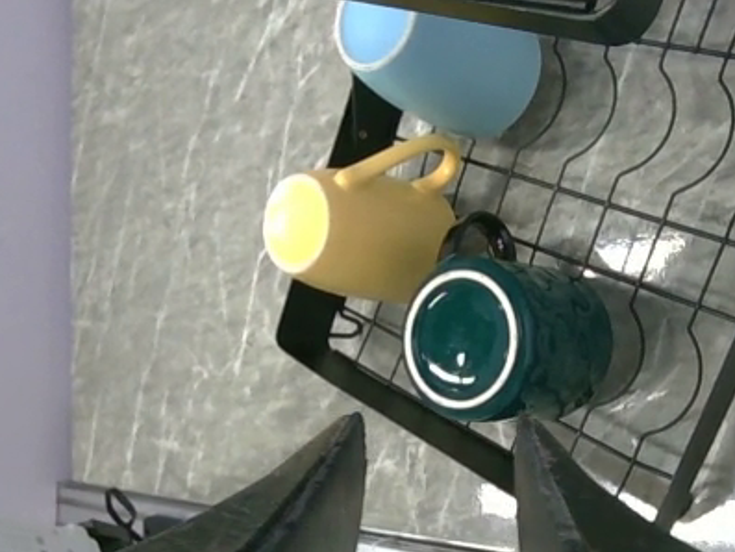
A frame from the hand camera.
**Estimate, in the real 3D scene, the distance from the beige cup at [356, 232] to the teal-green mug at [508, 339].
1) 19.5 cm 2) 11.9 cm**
2

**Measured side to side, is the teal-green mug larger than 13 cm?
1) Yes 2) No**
2

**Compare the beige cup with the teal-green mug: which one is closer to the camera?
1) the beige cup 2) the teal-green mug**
2

